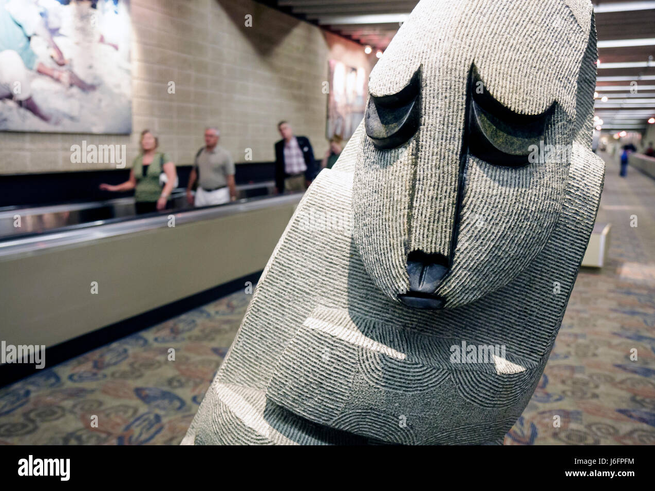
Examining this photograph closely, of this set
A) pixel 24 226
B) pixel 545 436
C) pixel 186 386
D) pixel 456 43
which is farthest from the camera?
pixel 24 226

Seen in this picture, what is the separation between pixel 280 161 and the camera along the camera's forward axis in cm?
760

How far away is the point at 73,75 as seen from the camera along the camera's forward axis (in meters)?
6.74

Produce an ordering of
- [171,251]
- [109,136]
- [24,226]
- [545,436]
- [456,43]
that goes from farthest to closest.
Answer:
[109,136]
[24,226]
[171,251]
[545,436]
[456,43]

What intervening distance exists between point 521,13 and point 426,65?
0.93 ft

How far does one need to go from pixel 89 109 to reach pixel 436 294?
6.98 metres

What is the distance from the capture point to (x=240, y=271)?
6154 mm

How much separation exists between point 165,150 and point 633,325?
6991 millimetres

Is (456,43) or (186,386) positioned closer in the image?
(456,43)

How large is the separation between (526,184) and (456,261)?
0.77 ft

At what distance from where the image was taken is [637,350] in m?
4.52

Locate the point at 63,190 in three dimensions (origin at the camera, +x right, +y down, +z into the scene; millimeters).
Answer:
(-3466, -718, 7093)

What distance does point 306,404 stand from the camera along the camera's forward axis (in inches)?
59.6

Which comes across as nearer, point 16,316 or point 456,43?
point 456,43

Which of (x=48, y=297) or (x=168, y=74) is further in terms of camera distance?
(x=168, y=74)

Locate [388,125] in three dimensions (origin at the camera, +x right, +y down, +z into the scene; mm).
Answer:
(143, -281, 1264)

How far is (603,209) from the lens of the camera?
43.2ft

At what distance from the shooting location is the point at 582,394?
3.71m

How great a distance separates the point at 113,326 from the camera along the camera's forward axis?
14.9ft

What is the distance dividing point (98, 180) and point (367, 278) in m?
6.98

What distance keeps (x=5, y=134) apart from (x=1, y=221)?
1028 millimetres

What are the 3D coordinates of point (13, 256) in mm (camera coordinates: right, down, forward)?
(-2080, 73, 3581)

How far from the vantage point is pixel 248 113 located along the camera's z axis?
35.1ft
